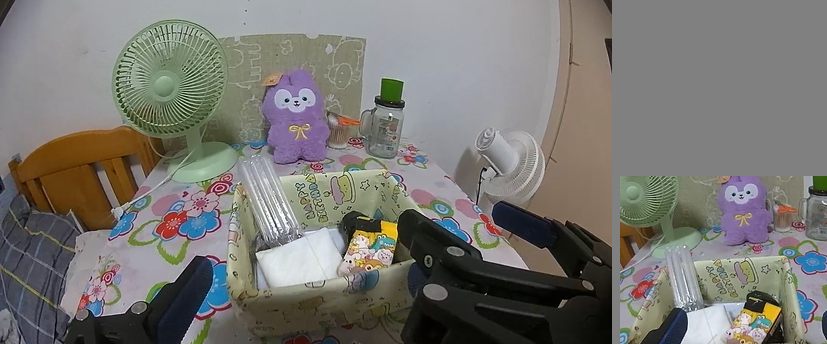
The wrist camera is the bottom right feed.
How far back from the lens is the spot at pixel (701, 218)?
Answer:
64.8 centimetres
Tell me the distance between the camera and the green desk fan at (641, 192).
Answer:
39.0 centimetres
Give the depth of the green lid at (822, 180) relative to the camera.
Answer:
38.6 centimetres
Work out how far the white folded cloth at (703, 325) is from the green lid at (822, 180).
Answer:
40.9 centimetres
